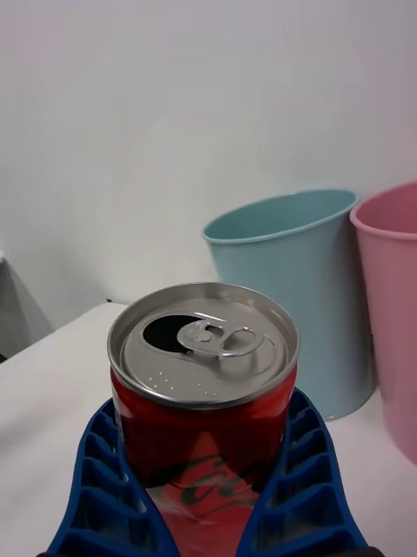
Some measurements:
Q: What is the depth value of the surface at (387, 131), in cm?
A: 32.7
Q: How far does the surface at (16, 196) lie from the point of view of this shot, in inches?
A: 37.1
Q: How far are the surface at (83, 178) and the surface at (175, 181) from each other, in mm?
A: 261
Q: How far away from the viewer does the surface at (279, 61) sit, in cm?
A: 35.9
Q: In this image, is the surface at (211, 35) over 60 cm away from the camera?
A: No.
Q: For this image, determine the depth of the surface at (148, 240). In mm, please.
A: 659
